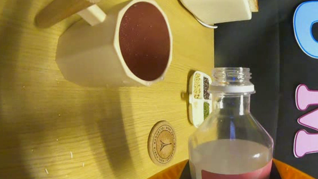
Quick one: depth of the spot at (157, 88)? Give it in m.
about 0.344 m
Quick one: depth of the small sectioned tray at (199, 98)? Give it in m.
about 0.447 m
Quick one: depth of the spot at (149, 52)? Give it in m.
about 0.188 m
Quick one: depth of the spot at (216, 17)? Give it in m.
about 0.488 m
